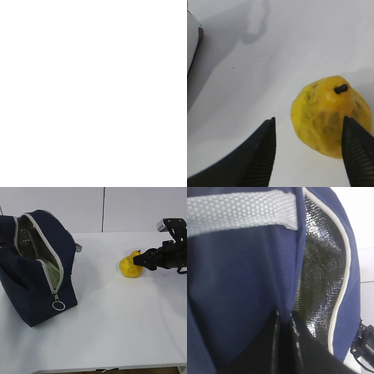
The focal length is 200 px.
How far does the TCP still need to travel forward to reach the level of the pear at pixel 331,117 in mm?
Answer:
22 millimeters
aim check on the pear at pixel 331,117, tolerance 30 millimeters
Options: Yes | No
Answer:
Yes
